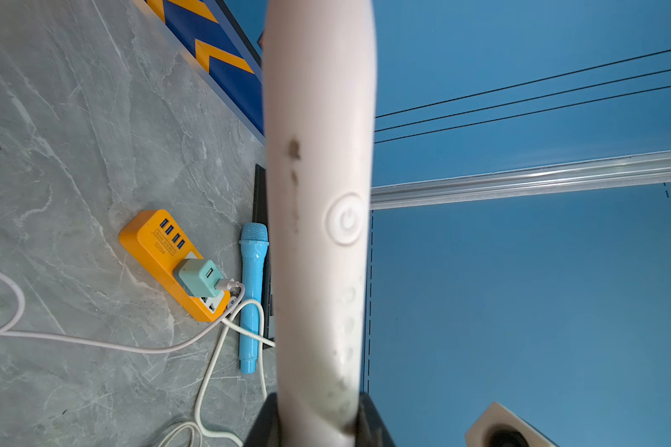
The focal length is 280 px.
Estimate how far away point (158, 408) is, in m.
0.344
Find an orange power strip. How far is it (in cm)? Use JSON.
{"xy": [153, 238], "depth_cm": 31.2}
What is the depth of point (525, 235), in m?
0.640
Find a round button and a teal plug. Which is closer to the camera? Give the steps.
Round button: pixel (346, 212), depth ≈ 5.9 cm
Teal plug: pixel (198, 274), depth ≈ 31.5 cm
Compare the depths: 5.9 < 31.5
Closer: round button
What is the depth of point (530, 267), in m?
0.620
